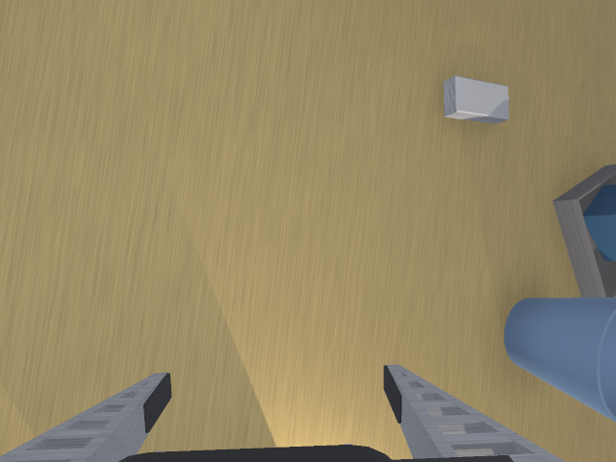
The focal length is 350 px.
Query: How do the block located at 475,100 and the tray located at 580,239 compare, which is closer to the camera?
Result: block
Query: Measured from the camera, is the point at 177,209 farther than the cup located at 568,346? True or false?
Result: false
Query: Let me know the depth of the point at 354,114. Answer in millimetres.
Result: 249
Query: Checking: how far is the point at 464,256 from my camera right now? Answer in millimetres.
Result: 289
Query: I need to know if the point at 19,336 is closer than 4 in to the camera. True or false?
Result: false
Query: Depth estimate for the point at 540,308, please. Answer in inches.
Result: 11.3
